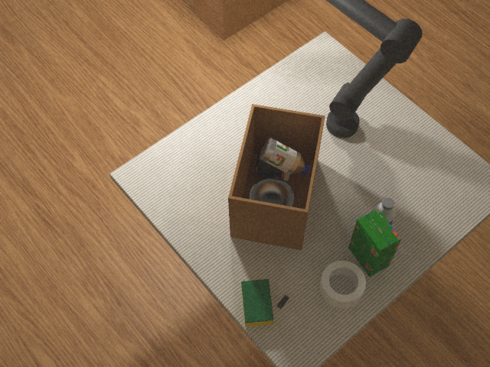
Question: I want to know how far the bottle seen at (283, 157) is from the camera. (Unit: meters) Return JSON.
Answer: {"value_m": 1.72}

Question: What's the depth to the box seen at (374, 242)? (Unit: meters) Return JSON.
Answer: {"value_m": 1.60}

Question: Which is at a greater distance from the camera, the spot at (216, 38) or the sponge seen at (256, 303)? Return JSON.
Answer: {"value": "spot at (216, 38)"}

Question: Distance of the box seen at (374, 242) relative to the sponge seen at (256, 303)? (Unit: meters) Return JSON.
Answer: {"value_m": 0.33}

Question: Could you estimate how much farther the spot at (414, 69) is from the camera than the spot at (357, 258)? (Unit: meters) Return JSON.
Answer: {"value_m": 1.21}

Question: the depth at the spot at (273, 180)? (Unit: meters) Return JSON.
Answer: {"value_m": 1.85}

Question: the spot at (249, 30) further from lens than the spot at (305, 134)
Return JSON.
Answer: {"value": true}

